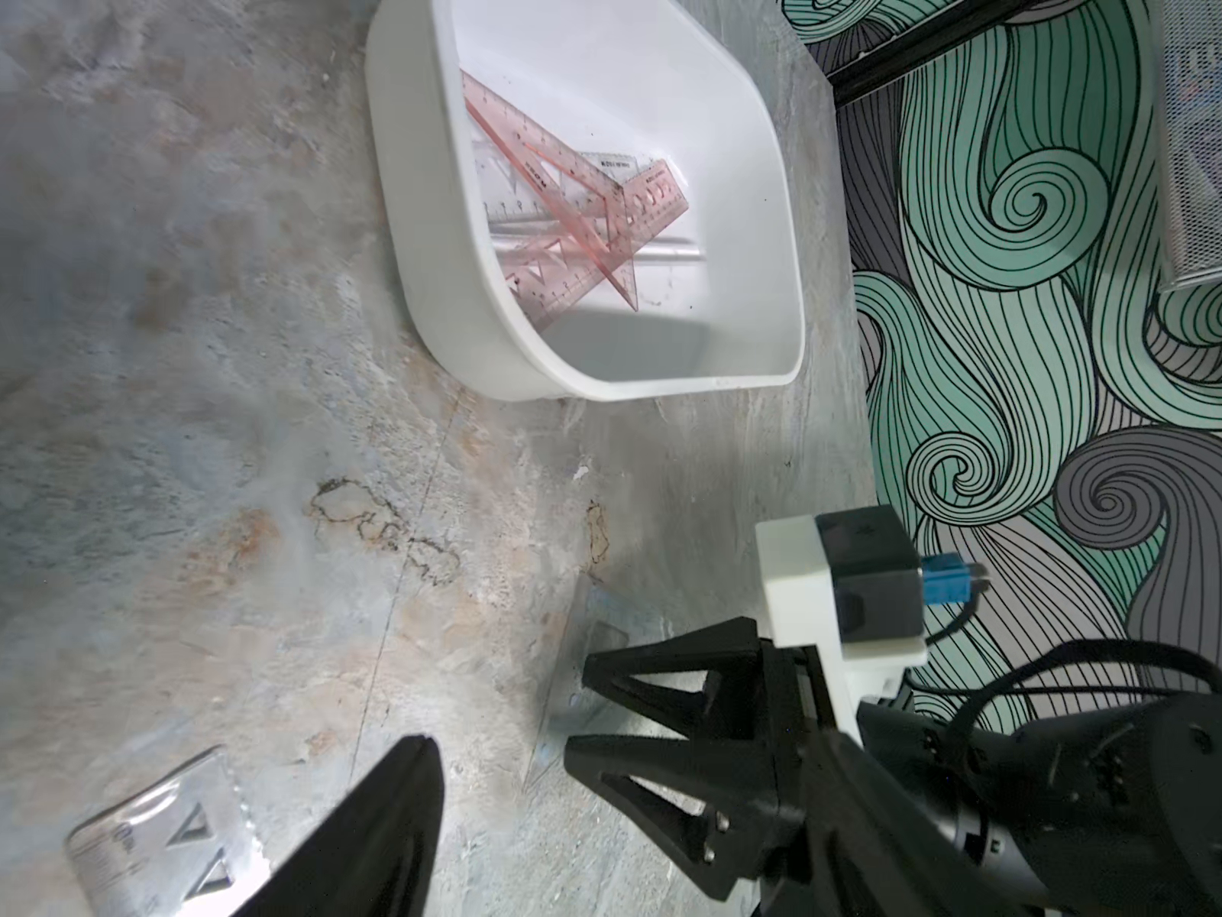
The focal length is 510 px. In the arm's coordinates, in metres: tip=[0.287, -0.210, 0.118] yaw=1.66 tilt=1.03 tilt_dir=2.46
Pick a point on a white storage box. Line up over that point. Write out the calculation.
White storage box: at (425, 262)
Where the gripper would land: (365, 682)
Gap right in the picture ≈ -0.008 m, after correcting for the viewing angle (in raw pixels, the point is right of the landing spot)
Gap up in the picture ≈ 0.121 m
Picture right, in the arm's axes = (cos(yaw), sin(yaw)) = (cos(1.66), sin(1.66)) = (-0.089, 0.996)
Picture up, in the arm's axes = (-sin(yaw), cos(yaw)) = (-0.996, -0.089)
Move = gap right × picture right + gap up × picture up = -0.008 × (-0.089, 0.996) + 0.121 × (-0.996, -0.089) = (-0.120, -0.019) m
New position = tip + move = (0.287, -0.210) + (-0.120, -0.019) = (0.167, -0.229) m
Length of the move = √((-0.120)² + (-0.019)²) = 0.121 m
Already lined up (within 0.02 m)? 0.121 ≥ 0.02, so no
